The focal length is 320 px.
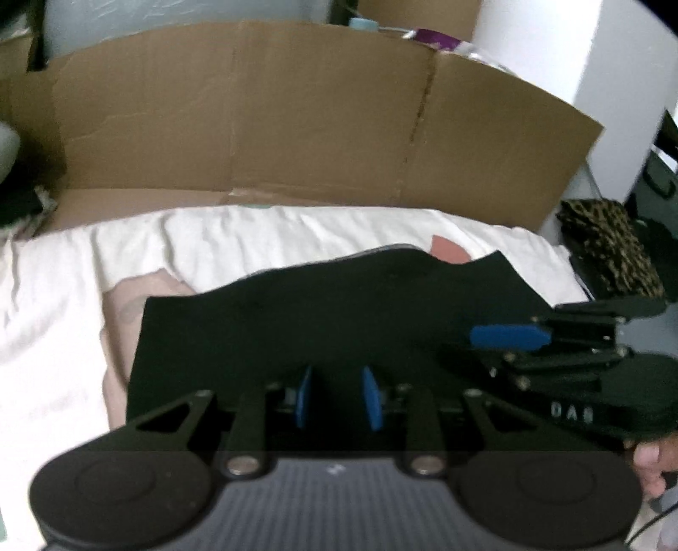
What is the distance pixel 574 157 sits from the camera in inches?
11.10

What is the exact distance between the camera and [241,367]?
0.16 metres

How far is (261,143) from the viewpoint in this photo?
0.32 m

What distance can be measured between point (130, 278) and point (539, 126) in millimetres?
441

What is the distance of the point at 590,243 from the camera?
31.4cm

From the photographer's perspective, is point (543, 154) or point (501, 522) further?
point (543, 154)

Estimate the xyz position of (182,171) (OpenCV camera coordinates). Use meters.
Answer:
(-0.201, -0.168, 0.344)

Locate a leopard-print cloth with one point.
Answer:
(610, 250)

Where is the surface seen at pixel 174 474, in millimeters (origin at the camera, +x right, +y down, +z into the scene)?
(-33, 35, 50)

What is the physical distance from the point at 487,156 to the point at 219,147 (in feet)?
1.04

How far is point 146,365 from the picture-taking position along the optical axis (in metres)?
0.15

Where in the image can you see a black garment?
(297, 322)

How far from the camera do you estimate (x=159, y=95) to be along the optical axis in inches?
10.57

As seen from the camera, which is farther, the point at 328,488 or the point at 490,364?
the point at 490,364

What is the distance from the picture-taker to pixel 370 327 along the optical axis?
0.19 meters

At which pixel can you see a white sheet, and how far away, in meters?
(254,242), 0.278 meters

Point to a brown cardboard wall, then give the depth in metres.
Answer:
(297,127), 0.310 metres

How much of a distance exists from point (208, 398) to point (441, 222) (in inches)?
12.71

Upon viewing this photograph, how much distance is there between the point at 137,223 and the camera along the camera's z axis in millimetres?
262

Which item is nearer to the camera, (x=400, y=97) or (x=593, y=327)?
(x=593, y=327)

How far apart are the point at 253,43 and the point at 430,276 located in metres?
0.30
